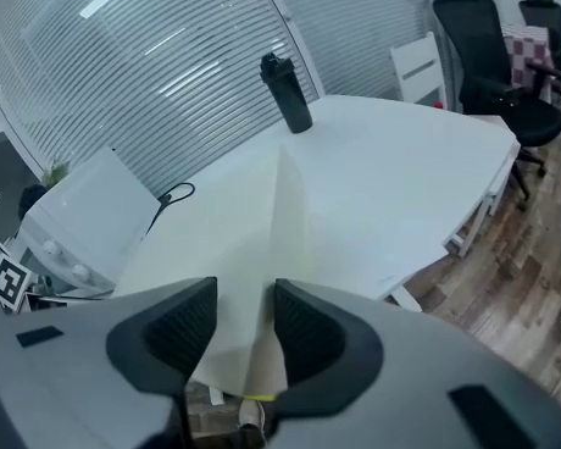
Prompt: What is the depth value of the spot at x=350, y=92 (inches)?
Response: around 24.7 inches

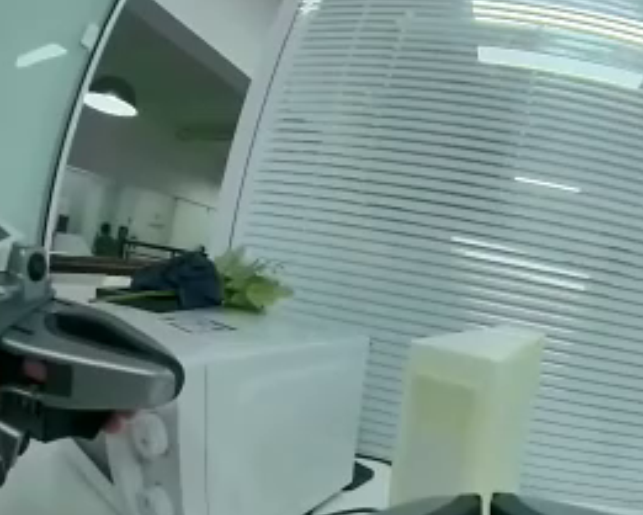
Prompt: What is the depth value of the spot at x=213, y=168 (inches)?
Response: around 125.1 inches

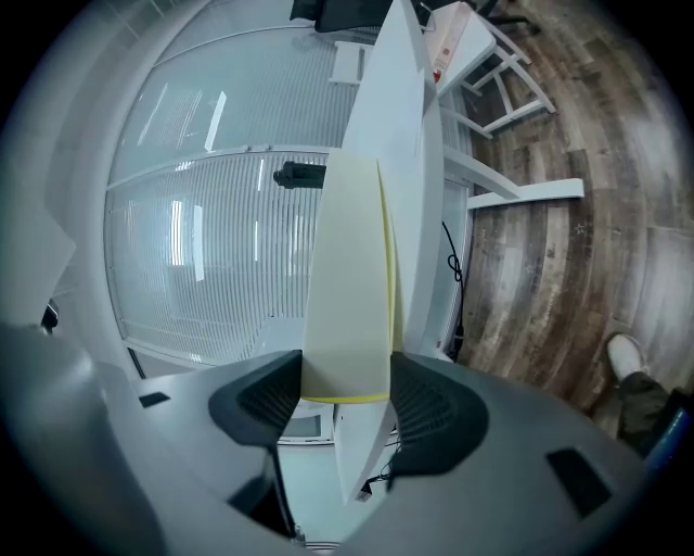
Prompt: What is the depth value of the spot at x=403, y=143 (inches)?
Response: around 4.6 inches

